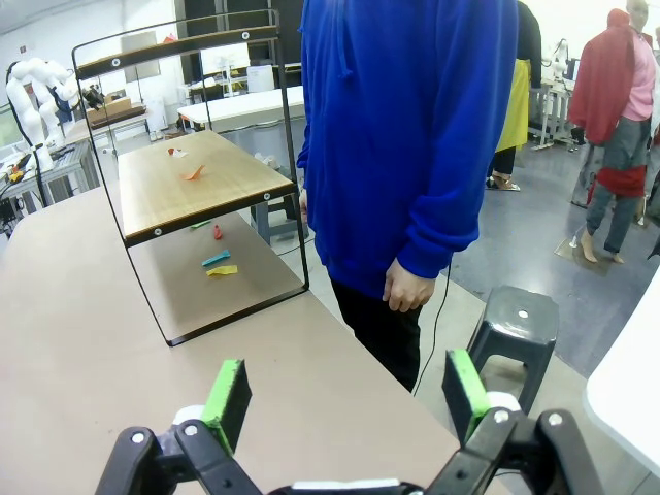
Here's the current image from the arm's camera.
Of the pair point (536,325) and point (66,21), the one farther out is point (66,21).
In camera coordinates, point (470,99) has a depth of 41.0 centimeters.
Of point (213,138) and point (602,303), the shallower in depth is point (213,138).
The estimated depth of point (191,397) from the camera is 37.2 centimeters.
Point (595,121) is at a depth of 153.8 centimeters.
